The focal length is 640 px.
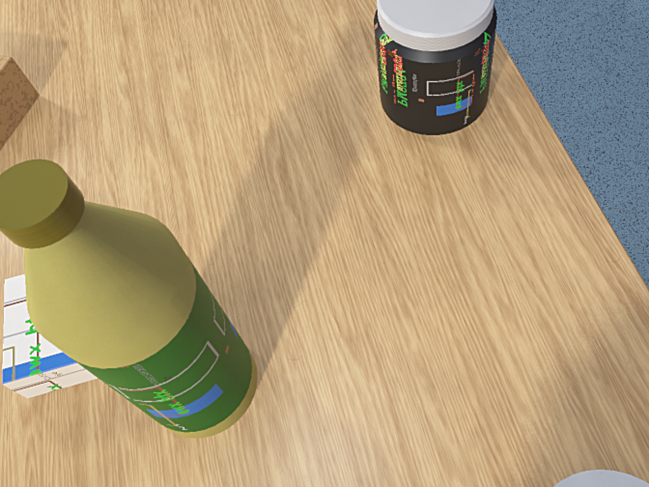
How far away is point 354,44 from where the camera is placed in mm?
545

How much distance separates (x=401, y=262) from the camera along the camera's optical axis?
0.434 m

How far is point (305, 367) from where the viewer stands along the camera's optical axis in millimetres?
406

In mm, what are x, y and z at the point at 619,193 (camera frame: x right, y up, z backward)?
(615, 104, -1316)

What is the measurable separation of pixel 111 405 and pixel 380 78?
28.8 centimetres

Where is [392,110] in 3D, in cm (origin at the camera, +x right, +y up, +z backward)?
(5.1, 9.9, -47.8)

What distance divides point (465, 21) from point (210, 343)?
251 millimetres

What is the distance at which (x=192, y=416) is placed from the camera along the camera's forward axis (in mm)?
357

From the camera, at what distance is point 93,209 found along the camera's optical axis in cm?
25.5

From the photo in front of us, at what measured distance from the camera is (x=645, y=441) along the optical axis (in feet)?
1.165

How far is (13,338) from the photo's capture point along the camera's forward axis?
1.348ft

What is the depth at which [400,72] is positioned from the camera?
435 mm

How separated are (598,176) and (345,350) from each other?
1.116m

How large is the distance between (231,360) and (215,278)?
0.344 feet

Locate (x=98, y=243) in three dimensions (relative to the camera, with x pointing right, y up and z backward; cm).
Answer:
(-8.6, 0.0, -25.0)

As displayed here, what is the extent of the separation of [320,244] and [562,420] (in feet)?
0.630

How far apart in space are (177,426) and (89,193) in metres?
0.216

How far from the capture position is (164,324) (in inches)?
10.95
